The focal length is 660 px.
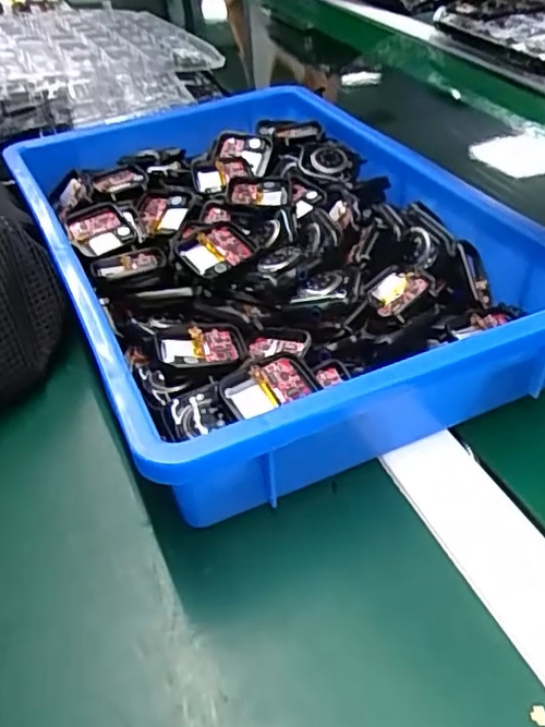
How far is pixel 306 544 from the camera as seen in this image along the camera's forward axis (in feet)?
0.962

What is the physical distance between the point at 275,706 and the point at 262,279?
22.0cm

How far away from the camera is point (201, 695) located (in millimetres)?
243

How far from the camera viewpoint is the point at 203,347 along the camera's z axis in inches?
13.19

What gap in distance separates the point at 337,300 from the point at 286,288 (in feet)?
0.103

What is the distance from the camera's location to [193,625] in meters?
0.267

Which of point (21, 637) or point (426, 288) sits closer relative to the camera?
point (21, 637)

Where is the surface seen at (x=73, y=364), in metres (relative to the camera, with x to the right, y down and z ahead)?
(-0.117, 0.001, 0.395)

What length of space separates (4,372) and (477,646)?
27.6 cm

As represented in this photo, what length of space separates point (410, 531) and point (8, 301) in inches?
9.83

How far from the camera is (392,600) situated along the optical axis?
0.268 m

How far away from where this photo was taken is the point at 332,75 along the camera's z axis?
4.330 feet

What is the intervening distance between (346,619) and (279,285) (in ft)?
0.604

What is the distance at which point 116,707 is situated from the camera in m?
0.241

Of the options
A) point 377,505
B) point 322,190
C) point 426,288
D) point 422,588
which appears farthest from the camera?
point 322,190

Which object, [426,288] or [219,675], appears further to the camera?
[426,288]

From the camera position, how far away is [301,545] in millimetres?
293

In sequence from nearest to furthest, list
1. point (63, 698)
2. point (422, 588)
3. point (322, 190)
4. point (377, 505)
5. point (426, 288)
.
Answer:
point (63, 698), point (422, 588), point (377, 505), point (426, 288), point (322, 190)

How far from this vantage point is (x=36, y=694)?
24.8 centimetres

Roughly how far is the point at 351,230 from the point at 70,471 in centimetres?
21.0

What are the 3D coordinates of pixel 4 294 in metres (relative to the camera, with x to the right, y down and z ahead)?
(-0.148, -0.038, 0.373)

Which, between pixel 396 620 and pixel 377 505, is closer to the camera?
pixel 396 620

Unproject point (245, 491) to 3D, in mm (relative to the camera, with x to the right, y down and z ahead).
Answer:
(-12, 56, 289)
